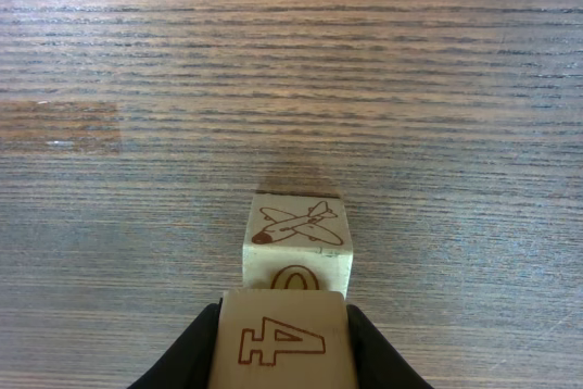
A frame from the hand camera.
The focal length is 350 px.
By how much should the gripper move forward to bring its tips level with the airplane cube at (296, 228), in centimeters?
around 1.7 cm
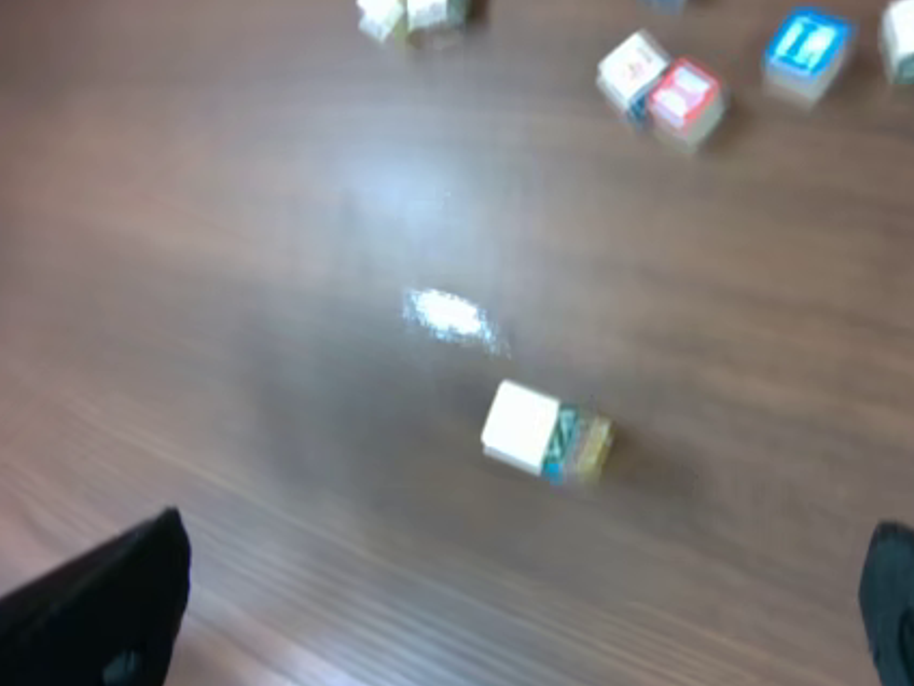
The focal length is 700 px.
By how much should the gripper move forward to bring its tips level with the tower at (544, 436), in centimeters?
around 18.0 cm
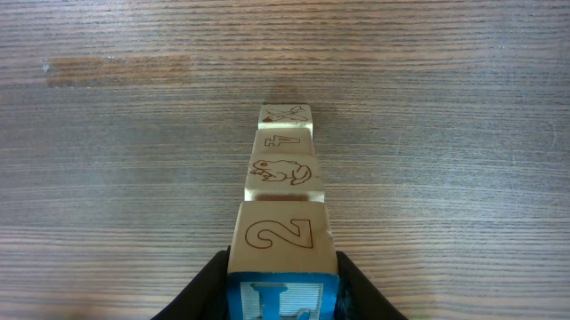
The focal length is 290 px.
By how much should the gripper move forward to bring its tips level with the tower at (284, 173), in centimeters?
around 2.8 cm
